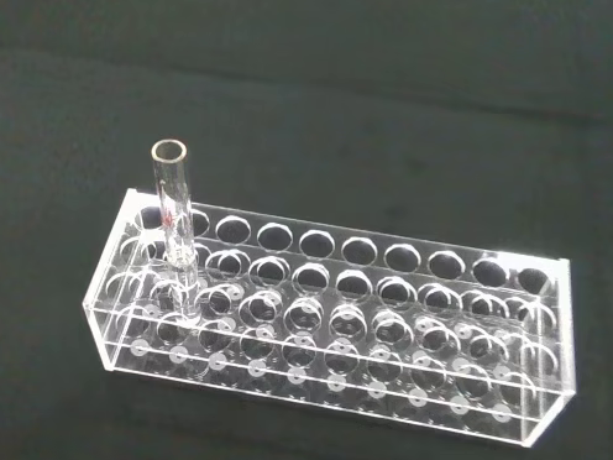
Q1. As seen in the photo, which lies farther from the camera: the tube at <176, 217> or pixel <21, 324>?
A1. pixel <21, 324>

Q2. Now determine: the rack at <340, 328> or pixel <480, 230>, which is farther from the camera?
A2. pixel <480, 230>

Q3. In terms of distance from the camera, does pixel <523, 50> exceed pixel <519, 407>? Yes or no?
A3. Yes.

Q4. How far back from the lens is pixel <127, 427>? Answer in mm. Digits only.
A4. 421

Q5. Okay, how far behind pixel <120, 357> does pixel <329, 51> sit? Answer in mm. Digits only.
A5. 182

